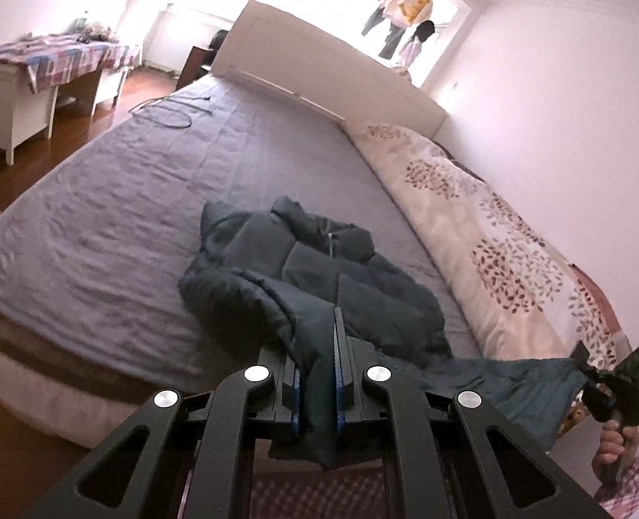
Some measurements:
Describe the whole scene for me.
This is a bedroom with a large bed covered by a grey sheet, and a dark puffy jacket lies across the near end. A cream bedcover with a brown leaf pattern is bunched along the right side of the bed, and a desk with a plaid cloth stands at the upper left. Black gripper arms reach in from the bottom, and clothes hang near the bright window.
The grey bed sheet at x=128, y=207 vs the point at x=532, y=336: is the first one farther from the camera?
No
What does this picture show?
It shows a black gripper handling a dark padded jacket on a bed in a bright bedroom.
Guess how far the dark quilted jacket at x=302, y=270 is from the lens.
Roughly 44.1 cm
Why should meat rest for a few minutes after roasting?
Resting helps the meat hold on to its juices when it is cut.
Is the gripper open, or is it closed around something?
It is mostly closed, with part of the dark jacket pinched between its jaws.
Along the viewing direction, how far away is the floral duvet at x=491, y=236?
Roughly 99.0 cm
